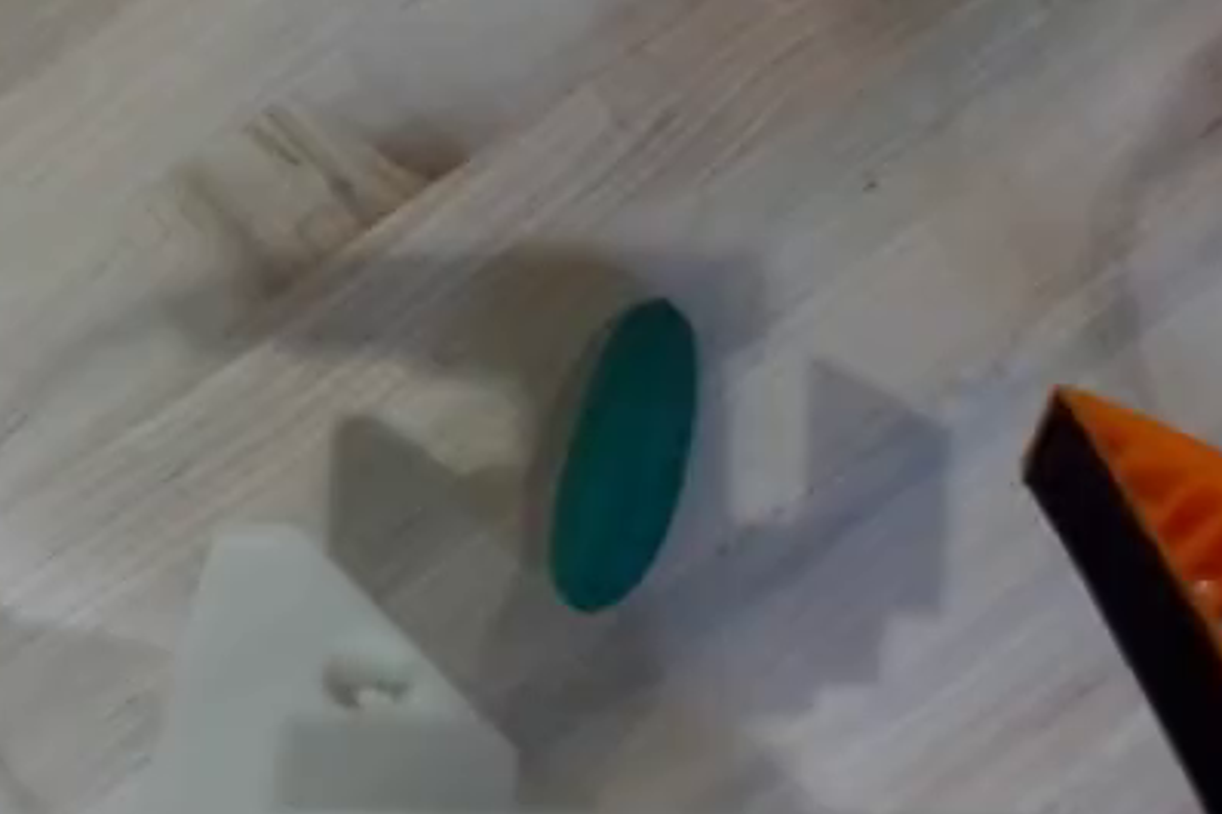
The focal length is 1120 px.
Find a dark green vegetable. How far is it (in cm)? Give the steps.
Position in the image: (624, 453)
Edges: (595, 611), (653, 300)
Apparent size = √((653 - 595)² + (611 - 300)²) = 316 px
Actual size ≈ 9.2 cm
Depth = focal length × actual size / apparent size = 1120 × 9.2 / 316 = 32.6 cm
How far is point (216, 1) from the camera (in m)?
0.34
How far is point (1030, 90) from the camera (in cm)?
35.1
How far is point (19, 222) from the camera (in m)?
0.33
